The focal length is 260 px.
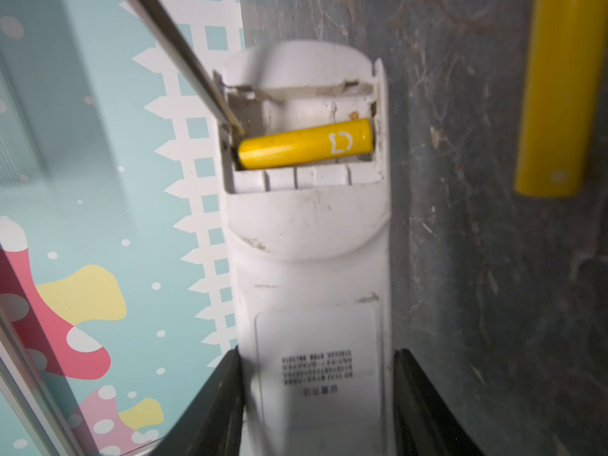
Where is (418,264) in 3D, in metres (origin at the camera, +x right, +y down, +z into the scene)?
(0.048, 0.014, 0.104)

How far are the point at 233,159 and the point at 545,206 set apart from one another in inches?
3.35

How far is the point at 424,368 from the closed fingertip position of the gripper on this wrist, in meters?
0.05

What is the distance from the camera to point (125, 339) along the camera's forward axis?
0.50 metres

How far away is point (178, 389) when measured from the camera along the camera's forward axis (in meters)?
0.57

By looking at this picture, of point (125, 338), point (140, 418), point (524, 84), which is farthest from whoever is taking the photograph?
point (140, 418)

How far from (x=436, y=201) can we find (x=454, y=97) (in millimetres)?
32

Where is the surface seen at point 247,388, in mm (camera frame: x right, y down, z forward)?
(-19, 51, 90)

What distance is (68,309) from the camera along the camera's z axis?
45.5 cm

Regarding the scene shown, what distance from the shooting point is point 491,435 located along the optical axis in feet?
0.28

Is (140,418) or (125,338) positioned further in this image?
(140,418)

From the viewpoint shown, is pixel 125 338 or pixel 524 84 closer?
pixel 524 84

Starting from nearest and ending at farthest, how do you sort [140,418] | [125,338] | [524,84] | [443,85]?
[524,84]
[443,85]
[125,338]
[140,418]

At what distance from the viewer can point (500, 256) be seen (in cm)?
7.0

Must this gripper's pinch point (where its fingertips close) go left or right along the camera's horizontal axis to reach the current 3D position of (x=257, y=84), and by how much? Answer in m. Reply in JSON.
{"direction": "left", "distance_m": 0.019}

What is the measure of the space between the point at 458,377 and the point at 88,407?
26.90 inches

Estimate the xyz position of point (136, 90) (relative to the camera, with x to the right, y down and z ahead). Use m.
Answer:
(-0.246, -0.191, 0.387)

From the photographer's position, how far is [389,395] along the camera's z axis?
8.8 cm

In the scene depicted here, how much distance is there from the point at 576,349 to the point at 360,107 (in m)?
0.08

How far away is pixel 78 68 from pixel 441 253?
498 millimetres

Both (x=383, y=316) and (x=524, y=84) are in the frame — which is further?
(x=383, y=316)

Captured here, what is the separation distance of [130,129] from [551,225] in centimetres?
49.2

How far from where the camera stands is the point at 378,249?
81 mm

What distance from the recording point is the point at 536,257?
0.06 metres

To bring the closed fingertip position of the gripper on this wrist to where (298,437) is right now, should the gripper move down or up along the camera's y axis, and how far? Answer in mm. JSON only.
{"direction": "down", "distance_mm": 19}

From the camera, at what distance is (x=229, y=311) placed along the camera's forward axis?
0.55 metres

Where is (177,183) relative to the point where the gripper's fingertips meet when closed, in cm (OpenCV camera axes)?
(-21.8, -12.0, 34.8)
